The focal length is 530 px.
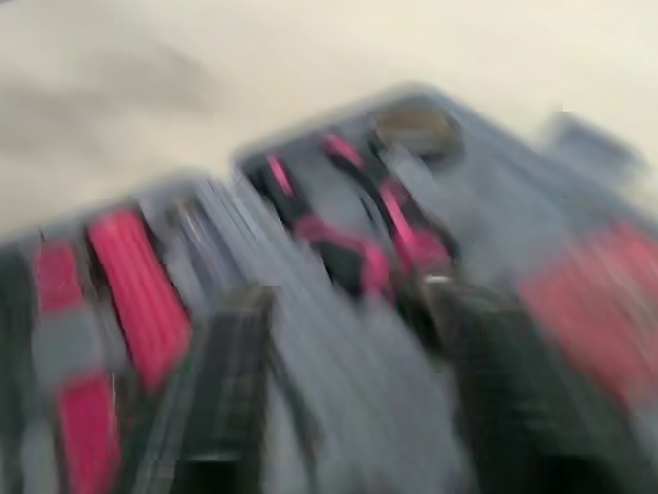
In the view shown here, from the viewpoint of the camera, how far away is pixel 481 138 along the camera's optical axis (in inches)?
9.61

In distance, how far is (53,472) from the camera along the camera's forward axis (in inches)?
5.57

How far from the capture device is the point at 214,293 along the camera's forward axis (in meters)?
0.19

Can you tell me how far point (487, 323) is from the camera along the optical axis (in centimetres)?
7.5

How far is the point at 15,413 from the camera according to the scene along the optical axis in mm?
160

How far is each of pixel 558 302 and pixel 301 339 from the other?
0.258 feet

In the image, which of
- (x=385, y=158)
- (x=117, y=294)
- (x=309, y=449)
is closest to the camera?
(x=309, y=449)

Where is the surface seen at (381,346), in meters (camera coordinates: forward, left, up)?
(0.160, -0.016, -0.030)

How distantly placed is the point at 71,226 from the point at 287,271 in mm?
103

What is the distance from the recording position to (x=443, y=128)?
25.1 centimetres

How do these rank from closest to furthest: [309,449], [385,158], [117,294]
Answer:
[309,449], [117,294], [385,158]

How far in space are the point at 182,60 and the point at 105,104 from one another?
0.08 metres

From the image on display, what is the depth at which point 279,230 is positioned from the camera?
207 mm

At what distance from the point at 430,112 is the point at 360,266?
11.2 cm

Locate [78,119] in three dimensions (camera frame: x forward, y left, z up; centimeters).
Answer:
(35.0, 16.8, 8.6)

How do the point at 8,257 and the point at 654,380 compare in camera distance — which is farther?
the point at 8,257

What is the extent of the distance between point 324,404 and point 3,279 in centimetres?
14.9

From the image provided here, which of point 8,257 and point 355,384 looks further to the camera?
point 8,257

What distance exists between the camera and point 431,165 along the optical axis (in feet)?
0.77

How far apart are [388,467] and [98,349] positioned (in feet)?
0.34

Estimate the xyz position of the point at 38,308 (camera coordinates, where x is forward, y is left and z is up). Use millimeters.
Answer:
(189, 107, -22)

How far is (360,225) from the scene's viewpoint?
8.10 inches

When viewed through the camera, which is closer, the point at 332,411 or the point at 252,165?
the point at 332,411
